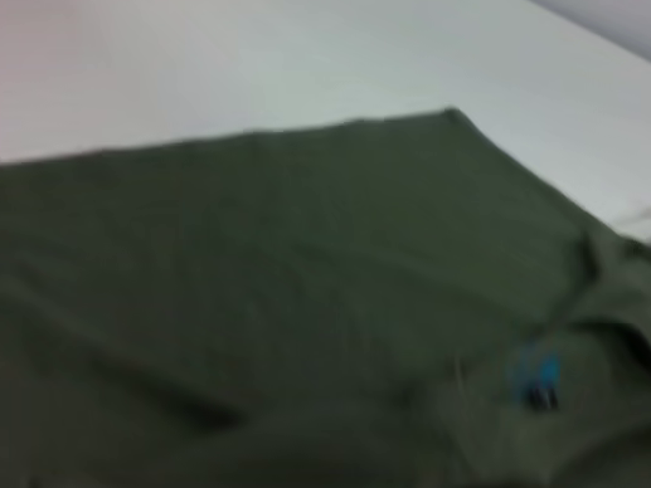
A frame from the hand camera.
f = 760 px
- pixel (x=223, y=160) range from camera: 54 cm
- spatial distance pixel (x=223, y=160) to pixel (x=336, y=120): 13 cm
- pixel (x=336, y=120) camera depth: 63 cm
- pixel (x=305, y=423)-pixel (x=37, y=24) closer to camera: pixel (x=305, y=423)
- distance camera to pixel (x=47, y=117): 54 cm
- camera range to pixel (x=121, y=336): 38 cm
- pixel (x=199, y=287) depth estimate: 43 cm
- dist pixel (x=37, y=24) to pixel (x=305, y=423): 48 cm
